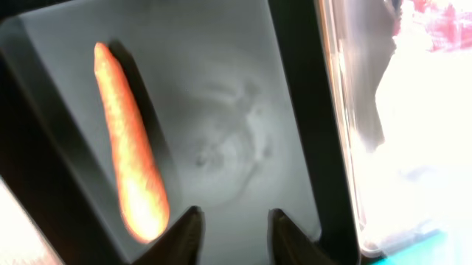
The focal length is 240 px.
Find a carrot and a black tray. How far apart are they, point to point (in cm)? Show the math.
Carrot: at (141, 191), depth ≈ 15.5 cm
Black tray: at (200, 45), depth ≈ 16.4 cm
Offset in the image plane ≈ 10.5 cm
Depth offset = 16.4 - 15.5 = 0.9 cm
Straight-line distance = √(offset in the image plane² + depth offset²) = √(10.5² + 0.9²) = 10.5 cm
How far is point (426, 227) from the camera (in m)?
0.26
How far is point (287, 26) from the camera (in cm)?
16.5
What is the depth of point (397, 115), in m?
0.21
